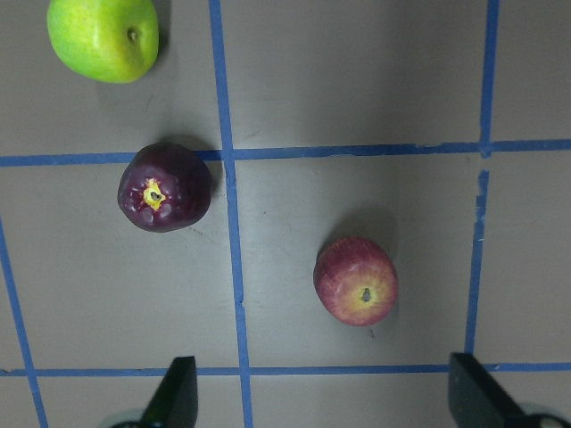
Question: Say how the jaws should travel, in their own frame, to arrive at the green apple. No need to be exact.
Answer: left by 0.15 m, up by 0.17 m and forward by 0.16 m

